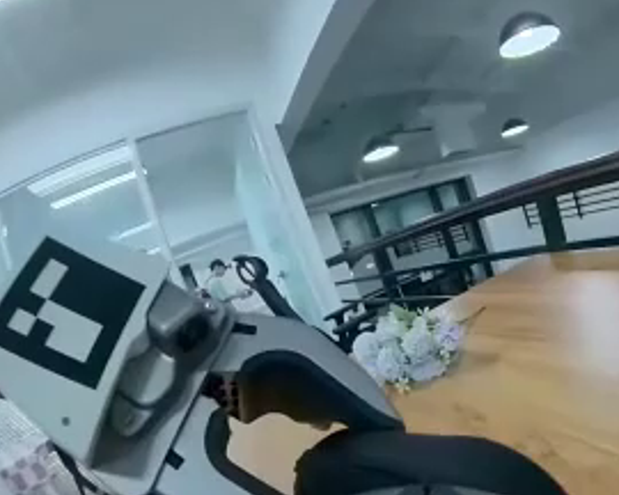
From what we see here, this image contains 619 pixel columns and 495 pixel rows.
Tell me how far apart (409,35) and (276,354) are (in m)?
3.989

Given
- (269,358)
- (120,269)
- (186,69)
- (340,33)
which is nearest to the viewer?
(120,269)

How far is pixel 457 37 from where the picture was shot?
3420 mm

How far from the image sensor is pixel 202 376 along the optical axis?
166 mm

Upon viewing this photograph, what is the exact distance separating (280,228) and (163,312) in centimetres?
266.9

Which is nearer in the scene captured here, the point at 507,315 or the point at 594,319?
the point at 594,319

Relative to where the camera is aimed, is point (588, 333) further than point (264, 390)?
Yes

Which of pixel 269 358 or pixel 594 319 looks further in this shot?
pixel 594 319

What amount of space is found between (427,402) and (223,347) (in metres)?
0.282

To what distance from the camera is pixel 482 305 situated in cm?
61.5

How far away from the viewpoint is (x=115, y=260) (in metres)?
0.163

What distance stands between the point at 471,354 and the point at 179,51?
2942mm

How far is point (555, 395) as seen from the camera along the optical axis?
250mm

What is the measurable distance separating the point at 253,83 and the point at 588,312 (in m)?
2.772

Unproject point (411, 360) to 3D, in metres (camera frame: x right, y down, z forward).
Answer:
(0.129, 0.148, 0.423)

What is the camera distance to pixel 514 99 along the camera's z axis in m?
4.584

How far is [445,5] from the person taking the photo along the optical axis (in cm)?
293.3

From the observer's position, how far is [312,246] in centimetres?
268.0

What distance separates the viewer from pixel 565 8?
2856mm

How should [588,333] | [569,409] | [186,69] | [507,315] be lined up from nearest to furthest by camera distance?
[569,409], [588,333], [507,315], [186,69]

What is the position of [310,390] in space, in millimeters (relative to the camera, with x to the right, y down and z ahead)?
(-2, 79, 187)

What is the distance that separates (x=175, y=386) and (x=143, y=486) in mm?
46

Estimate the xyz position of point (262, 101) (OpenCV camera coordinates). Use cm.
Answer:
(-38.1, -108.7, 268.5)
